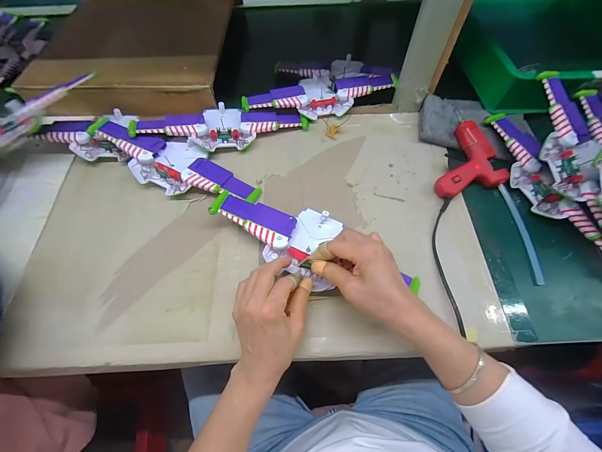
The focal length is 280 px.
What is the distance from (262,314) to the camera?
28.8 centimetres

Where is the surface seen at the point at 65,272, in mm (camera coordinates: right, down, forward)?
(-319, 63, 381)

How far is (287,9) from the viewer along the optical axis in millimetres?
815

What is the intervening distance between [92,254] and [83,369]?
0.487 feet

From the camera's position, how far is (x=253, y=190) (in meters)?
0.444

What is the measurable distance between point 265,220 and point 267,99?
263mm

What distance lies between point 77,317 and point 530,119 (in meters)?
0.771

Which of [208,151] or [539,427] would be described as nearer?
[539,427]

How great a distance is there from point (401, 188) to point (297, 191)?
0.168m

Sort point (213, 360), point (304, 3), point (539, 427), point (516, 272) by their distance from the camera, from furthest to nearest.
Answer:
point (304, 3) > point (516, 272) > point (213, 360) > point (539, 427)

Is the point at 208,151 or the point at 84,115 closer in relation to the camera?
the point at 208,151

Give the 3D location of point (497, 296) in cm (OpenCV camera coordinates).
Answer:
(26.0, 9.3, 37.1)

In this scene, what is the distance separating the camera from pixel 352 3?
77.3 centimetres

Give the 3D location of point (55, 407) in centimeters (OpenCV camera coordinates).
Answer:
(-39.3, 29.0, 44.8)

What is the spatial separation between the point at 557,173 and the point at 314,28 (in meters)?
0.726

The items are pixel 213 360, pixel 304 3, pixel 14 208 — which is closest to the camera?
pixel 213 360

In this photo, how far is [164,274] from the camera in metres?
0.385

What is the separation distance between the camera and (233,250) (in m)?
0.400

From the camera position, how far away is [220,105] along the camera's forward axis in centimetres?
51.6

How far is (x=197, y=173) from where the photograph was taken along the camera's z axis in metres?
0.441

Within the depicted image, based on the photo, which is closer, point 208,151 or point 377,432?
point 377,432

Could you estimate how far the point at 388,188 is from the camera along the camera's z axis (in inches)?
17.80

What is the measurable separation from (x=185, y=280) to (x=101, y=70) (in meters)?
0.411
